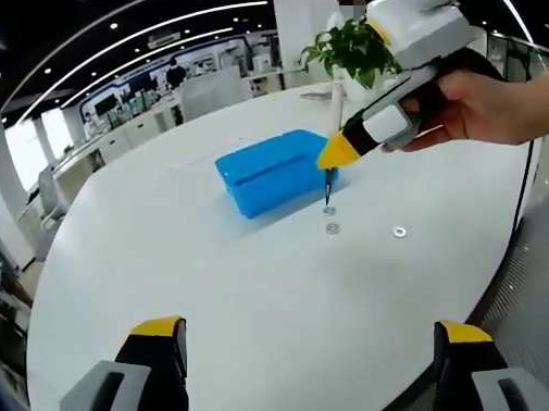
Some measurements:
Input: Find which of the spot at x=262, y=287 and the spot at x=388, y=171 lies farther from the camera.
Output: spot at x=388, y=171
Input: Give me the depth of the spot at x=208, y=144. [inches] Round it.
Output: 25
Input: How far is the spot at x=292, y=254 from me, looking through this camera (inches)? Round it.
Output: 10
